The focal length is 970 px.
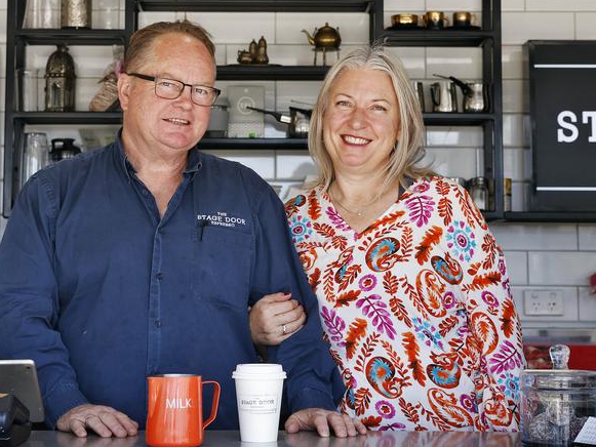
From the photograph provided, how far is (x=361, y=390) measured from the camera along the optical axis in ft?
7.47

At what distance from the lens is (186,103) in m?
2.26

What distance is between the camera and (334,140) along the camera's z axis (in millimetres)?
2505

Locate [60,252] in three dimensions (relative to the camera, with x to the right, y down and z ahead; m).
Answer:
(-0.54, 0.07, 2.18)

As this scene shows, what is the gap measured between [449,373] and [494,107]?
83.5 inches

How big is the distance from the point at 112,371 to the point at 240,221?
470mm

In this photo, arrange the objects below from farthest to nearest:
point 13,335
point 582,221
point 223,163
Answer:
point 582,221
point 223,163
point 13,335

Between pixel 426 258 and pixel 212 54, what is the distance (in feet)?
2.37

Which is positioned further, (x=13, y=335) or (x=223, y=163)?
(x=223, y=163)

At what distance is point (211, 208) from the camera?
2.33 m

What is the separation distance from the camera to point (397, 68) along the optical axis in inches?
98.6

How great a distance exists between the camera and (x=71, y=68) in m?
4.28

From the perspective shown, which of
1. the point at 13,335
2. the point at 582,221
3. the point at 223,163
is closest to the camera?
the point at 13,335

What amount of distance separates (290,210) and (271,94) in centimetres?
190

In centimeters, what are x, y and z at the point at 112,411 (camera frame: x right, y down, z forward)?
(-35, 36, 183)

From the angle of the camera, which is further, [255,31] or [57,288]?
[255,31]

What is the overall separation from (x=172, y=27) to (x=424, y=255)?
821 mm

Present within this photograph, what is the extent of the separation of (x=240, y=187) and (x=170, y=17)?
2.27m

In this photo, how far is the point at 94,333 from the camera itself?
2166 mm

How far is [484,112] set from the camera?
13.7ft

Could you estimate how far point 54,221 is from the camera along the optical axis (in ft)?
7.25

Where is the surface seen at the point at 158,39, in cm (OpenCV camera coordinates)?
(-33, -44, 230)

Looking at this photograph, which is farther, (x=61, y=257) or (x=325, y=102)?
(x=325, y=102)
